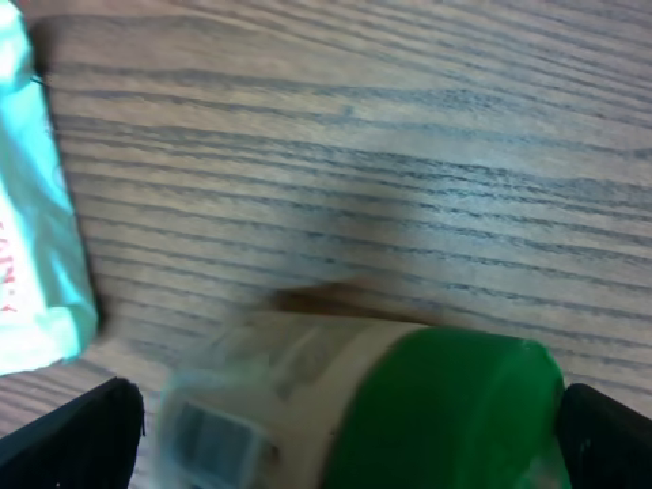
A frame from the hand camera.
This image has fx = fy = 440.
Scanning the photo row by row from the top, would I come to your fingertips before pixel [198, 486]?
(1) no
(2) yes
2

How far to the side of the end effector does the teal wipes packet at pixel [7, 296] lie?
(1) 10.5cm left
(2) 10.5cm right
1

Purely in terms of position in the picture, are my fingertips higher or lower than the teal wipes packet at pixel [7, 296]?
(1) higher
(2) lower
2

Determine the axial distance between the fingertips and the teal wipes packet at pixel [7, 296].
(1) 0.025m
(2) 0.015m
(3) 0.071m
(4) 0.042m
4

